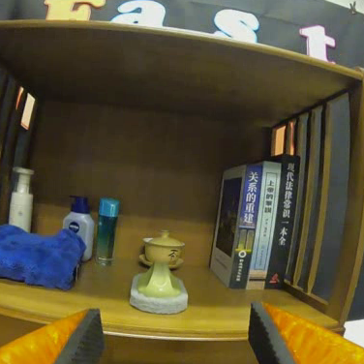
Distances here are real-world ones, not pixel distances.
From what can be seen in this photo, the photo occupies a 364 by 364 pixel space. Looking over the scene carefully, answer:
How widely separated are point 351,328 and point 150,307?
536 millimetres

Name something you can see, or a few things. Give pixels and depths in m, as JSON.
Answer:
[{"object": "blue towel", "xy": [21, 255], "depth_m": 0.377}, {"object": "wooden cabinet", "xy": [141, 211], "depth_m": 0.672}, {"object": "countertop", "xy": [92, 297], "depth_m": 0.396}]

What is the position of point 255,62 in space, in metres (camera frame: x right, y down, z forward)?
(0.103, -0.189, 0.393)

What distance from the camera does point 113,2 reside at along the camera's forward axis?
40.55 inches

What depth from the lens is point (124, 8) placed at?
101.2 cm

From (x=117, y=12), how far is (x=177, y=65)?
2.820 ft

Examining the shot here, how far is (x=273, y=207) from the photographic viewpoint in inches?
20.20

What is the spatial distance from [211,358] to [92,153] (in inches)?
20.75

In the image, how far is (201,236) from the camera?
0.68 metres

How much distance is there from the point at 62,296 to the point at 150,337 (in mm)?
145

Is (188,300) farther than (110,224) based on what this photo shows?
No

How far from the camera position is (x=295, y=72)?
0.40 metres

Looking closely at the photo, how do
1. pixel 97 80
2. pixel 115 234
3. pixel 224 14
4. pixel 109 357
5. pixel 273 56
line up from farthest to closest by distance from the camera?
pixel 224 14, pixel 115 234, pixel 97 80, pixel 273 56, pixel 109 357

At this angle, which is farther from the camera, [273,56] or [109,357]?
[273,56]

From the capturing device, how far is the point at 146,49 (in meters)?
0.38

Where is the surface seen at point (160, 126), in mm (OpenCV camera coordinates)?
(-46, -142, 686)

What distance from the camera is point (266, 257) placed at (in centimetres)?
51.0

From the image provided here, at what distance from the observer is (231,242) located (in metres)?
0.54
